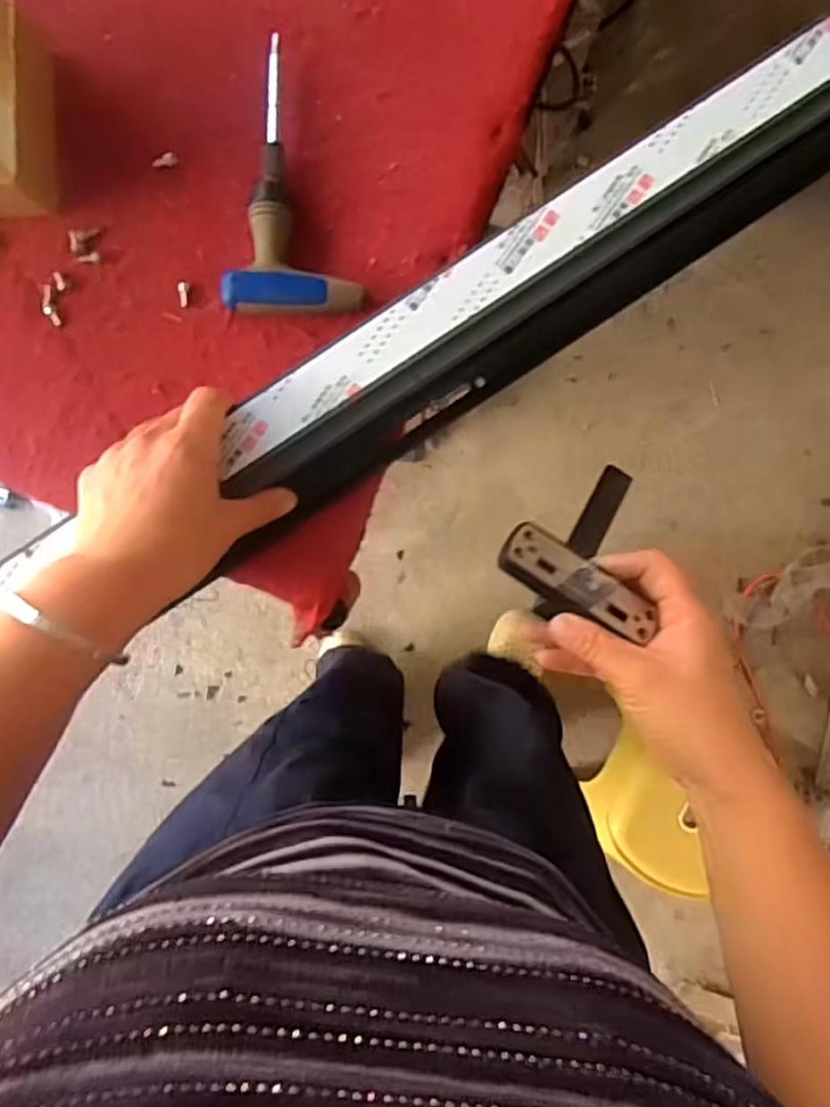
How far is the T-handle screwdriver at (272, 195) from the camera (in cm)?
46.4
